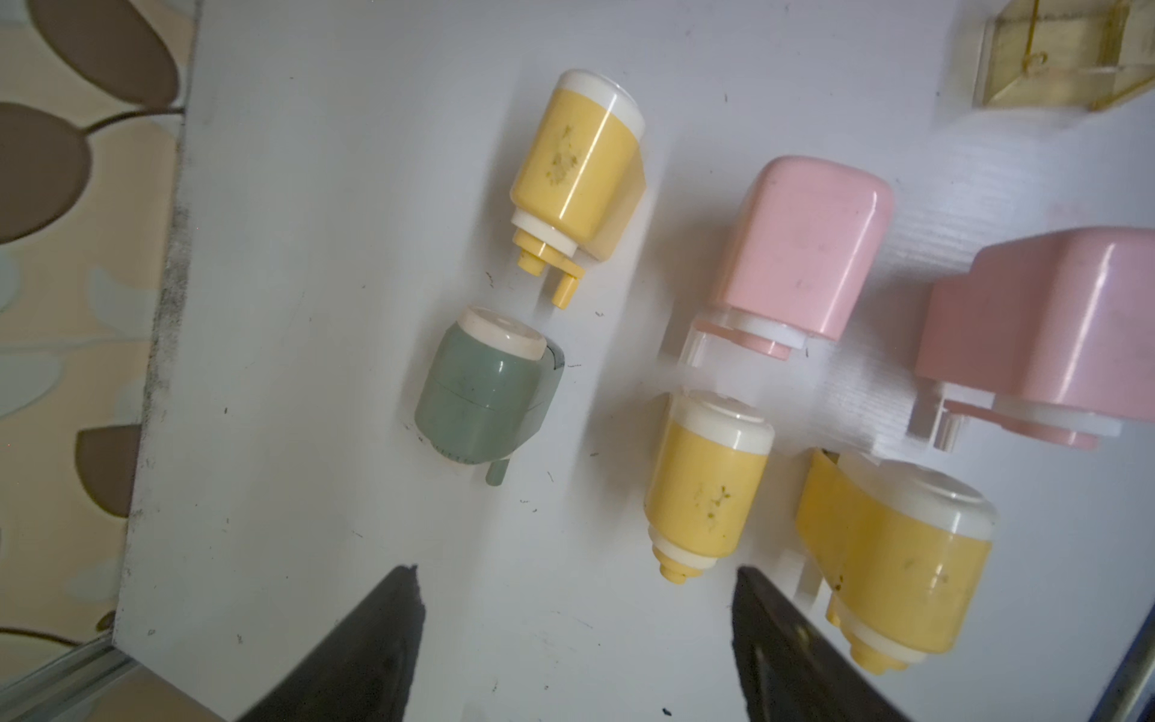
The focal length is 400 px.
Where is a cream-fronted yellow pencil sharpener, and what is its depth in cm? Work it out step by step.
Location: (719, 437)
Edges: (652, 477), (751, 502)
Apparent span = √((751 - 652)² + (502 - 477)²) = 102 px
True span ≈ 4.3 cm
Depth = focal length · true span / apparent span = 400 · 4.3 / 102 = 16.9 cm
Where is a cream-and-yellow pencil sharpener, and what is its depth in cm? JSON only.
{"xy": [896, 527], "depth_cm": 16.1}
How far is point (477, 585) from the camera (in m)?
0.296
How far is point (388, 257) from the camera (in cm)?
29.3
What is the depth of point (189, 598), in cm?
36.7
